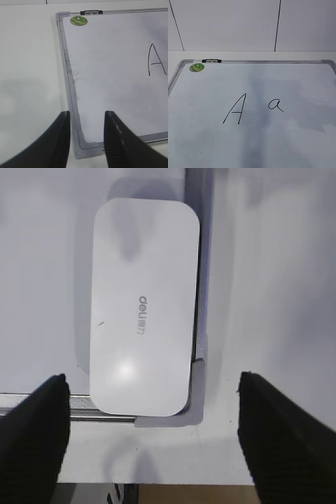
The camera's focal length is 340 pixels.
the eraser at (143, 305) distance along gripper axis - 9 cm
